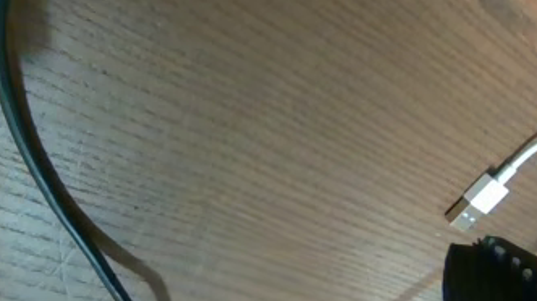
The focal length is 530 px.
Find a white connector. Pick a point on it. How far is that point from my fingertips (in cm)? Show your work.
Where the fingertips would meet: at (210, 268), depth ≈ 9.5 cm
White connector: at (487, 191), depth ≈ 21.9 cm
Ahead = object depth − fingertip depth = 21.9 − 9.5 = 12.4 cm
Right of the fingertips ≈ 11.5 cm
Down from the fingertips ≈ 1.2 cm
Distance = √(ahead² + right² + down²) = √(12.4² + 11.5² + 1.2²) = 17.0 cm
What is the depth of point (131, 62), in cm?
14.4
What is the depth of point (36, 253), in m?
0.166
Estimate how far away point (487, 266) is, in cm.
9.0
